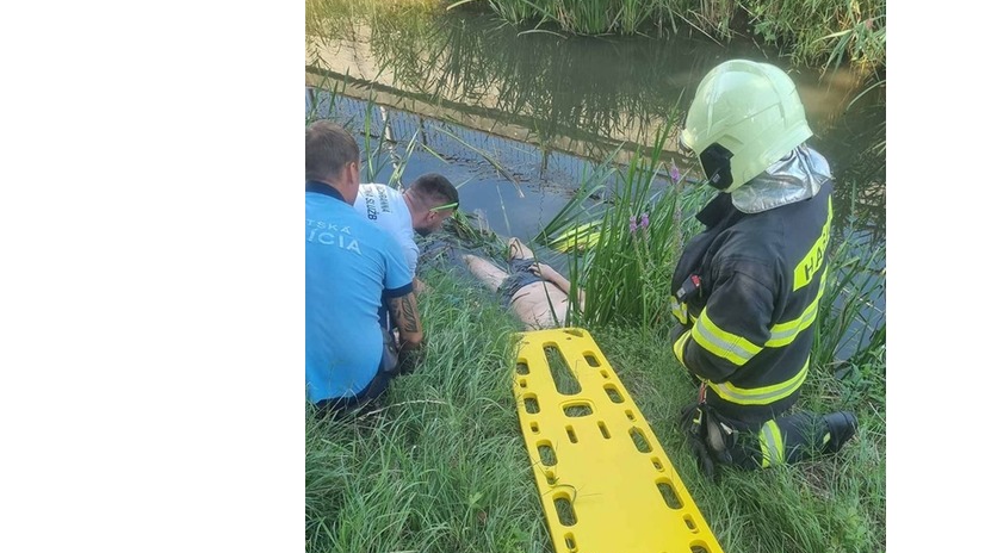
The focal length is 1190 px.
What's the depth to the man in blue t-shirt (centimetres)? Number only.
342
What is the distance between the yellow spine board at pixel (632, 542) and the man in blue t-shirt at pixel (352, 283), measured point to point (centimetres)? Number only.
110
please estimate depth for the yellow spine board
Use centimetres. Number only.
337
